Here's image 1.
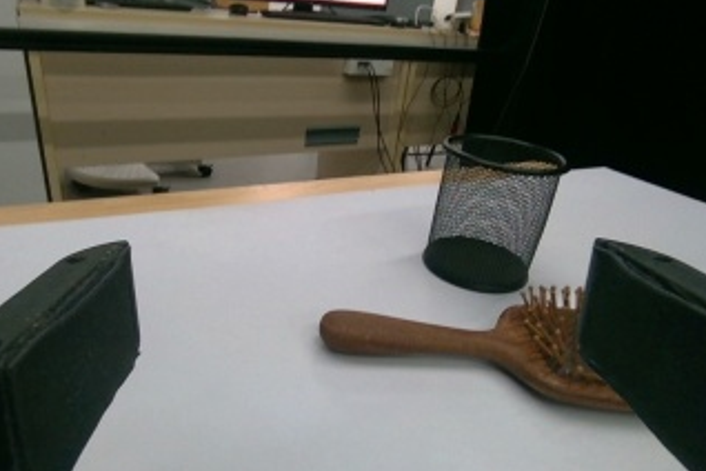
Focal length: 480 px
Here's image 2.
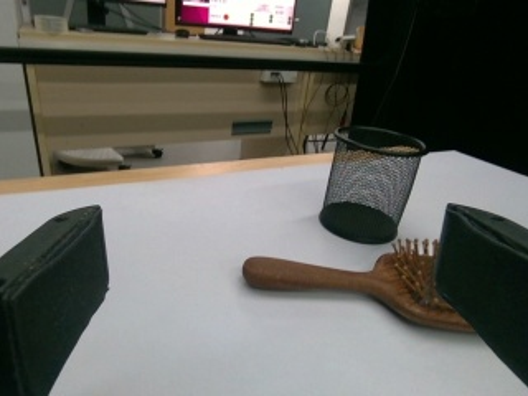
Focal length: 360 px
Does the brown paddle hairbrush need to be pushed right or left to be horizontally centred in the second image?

left

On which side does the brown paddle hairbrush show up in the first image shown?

right

